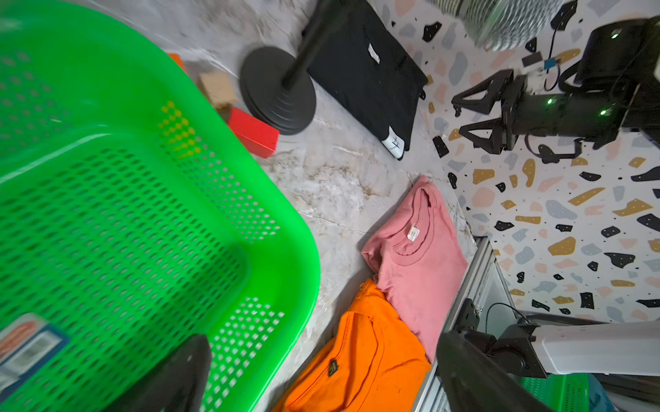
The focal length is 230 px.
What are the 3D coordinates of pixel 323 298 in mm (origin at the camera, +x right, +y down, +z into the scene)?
(-4, 114, 325)

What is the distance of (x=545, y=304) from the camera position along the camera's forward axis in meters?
0.667

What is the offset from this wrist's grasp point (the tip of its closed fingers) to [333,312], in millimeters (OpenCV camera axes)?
(11, 84, 237)

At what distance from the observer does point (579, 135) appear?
328 millimetres

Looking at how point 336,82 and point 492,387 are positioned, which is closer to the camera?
point 492,387

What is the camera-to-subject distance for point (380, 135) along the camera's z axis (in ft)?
1.355

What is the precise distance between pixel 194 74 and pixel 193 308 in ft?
0.783

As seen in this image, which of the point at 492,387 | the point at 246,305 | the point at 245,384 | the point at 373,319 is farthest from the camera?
the point at 373,319

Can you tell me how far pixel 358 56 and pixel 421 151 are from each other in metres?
0.237

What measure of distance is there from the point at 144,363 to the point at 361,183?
0.340 m

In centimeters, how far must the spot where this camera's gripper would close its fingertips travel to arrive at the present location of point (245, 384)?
11.9

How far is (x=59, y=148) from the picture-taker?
19.0 cm

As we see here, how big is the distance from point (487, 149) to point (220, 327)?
50.9 centimetres

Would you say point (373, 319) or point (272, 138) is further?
point (373, 319)

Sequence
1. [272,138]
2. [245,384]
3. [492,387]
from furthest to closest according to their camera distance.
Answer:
[272,138]
[245,384]
[492,387]

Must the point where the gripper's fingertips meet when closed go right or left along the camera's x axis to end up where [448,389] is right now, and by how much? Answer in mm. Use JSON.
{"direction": "right", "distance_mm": 47}

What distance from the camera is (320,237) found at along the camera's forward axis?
0.335 metres

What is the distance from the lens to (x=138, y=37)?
0.153 meters

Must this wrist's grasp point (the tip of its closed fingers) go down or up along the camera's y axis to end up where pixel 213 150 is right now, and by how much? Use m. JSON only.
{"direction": "up", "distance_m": 0.097}

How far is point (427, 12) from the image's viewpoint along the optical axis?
19.71 inches

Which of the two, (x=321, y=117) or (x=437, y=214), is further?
(x=437, y=214)

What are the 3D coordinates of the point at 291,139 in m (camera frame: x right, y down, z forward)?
(-0.049, -0.096, 0.324)

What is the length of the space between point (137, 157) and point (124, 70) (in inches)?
3.57

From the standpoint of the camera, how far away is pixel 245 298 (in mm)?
249

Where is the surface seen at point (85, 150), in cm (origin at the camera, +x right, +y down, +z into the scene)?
(-20.9, -5.1, 20.0)

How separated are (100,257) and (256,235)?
0.424ft

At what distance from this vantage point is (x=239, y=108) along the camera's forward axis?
0.282 metres
